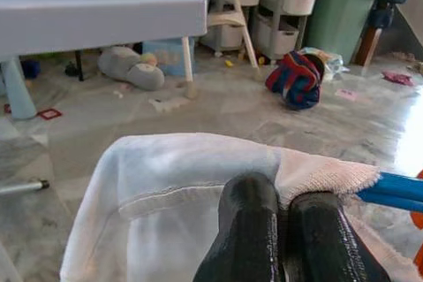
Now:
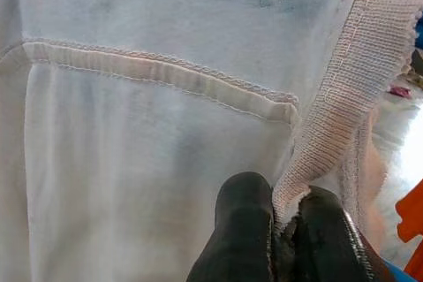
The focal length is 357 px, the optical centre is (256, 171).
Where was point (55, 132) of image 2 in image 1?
hidden
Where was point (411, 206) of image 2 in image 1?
out of view
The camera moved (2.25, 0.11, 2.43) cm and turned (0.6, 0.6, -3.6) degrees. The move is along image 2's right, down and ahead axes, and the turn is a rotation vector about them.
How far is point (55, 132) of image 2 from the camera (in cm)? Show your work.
Match in image 1: hidden, so can't triangulate
Depth ≈ 16.7 cm
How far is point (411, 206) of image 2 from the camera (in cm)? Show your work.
Match in image 1: out of view, so can't triangulate
Depth ≈ 70.6 cm
